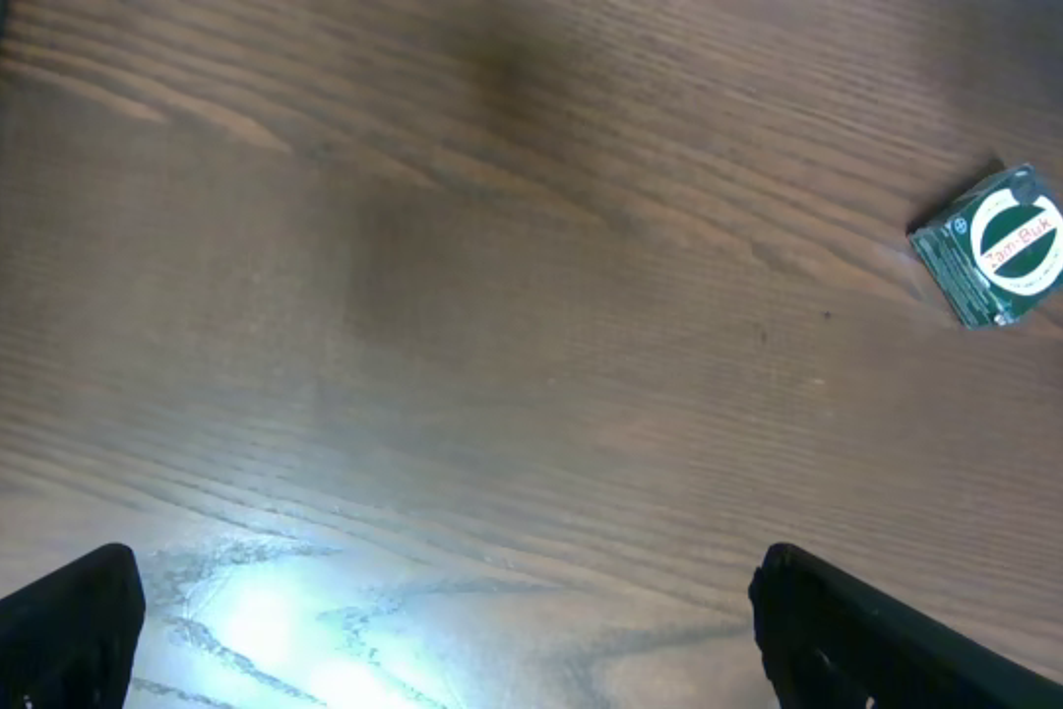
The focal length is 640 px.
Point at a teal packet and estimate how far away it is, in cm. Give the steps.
Location: (991, 245)
Opposite edges: (965, 194), (1035, 303)
Size in pixels = √((1035 - 965)² + (303 - 194)²) = 130 px
True size ≈ 6.8 cm
Distance = focal length · true size / size in pixels = 640 · 6.8 / 130 = 33.5 cm
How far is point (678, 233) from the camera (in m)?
0.33
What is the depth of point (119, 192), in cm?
30.2
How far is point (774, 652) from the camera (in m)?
0.09
